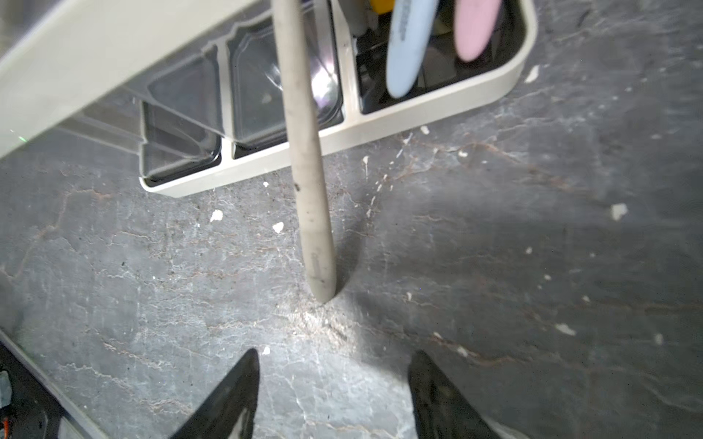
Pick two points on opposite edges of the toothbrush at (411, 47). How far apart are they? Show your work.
Physical size ≈ 1.3 cm
Edges: (388, 42), (425, 51)
Size in pixels = √((425 - 388)² + (51 - 42)²) = 38 px
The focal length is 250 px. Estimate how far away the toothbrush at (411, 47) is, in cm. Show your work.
Distance = focal length · physical size / size in pixels = 250 · 1.3 / 38 = 8.6 cm
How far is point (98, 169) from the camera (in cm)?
22.7
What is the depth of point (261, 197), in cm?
15.8
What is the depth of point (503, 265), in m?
0.109
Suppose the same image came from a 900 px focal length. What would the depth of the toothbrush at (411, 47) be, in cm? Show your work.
Distance = focal length · physical size / size in pixels = 900 · 1.3 / 38 = 30.8 cm
